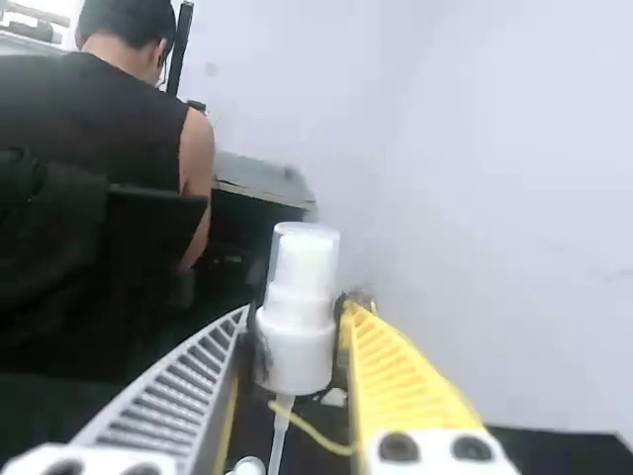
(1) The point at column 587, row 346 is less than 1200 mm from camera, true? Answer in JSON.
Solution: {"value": true}
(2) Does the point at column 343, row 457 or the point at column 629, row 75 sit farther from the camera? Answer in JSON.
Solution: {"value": "point at column 629, row 75"}
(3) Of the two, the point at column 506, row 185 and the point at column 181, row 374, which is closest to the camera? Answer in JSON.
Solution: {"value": "point at column 181, row 374"}
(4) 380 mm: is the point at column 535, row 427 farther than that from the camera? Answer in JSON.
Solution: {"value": true}
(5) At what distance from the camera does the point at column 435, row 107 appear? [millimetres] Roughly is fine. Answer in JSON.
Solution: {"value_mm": 1492}
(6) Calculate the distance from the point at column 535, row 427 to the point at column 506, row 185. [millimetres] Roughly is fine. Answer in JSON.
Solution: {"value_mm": 558}
